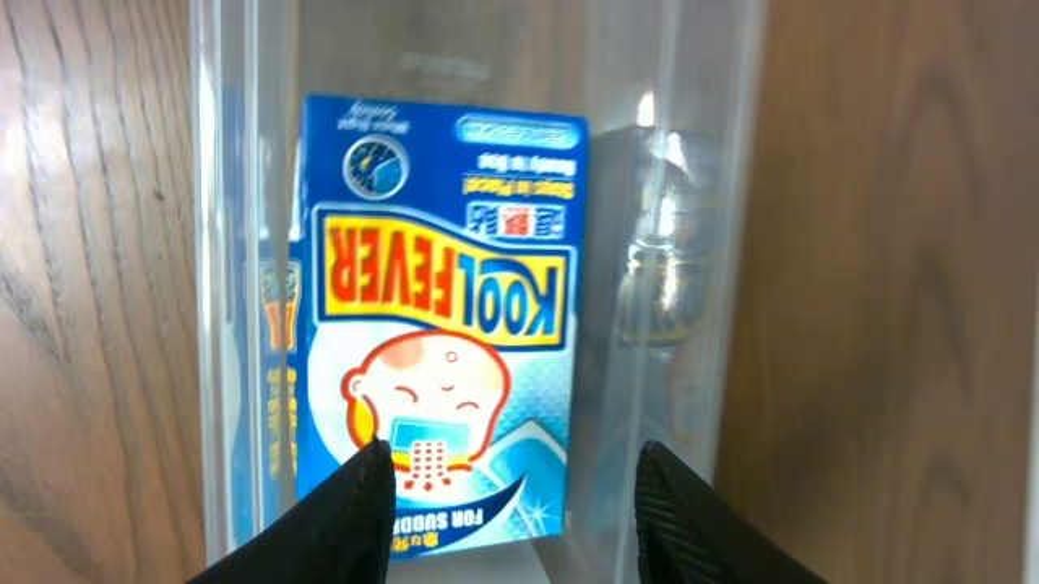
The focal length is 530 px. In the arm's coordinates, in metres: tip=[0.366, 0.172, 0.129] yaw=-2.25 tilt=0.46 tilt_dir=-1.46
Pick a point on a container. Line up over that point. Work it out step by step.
Container: pixel (637, 65)
Spot straight below the gripper: (420, 355)
Offset right in the picture ≈ 0.103 m
Offset up in the picture ≈ 0.121 m
Picture right, in the arm's axes = (cos(yaw), sin(yaw)) = (cos(-2.25), sin(-2.25)) = (-0.628, -0.778)
Picture up, in the arm's axes = (-sin(yaw), cos(yaw)) = (0.778, -0.628)
Move = offset right * picture right + offset up * picture up = 0.103 * (-0.628, -0.778) + 0.121 * (0.778, -0.628) = (0.029, -0.156) m
Target = tip + move = (0.366, 0.172) + (0.029, -0.156) = (0.395, 0.016) m
Length of the move = sqrt(0.029^2 + (-0.156)^2) = 0.159 m
Lined up already (within 0.02 m)? 0.159 >= 0.02, so no
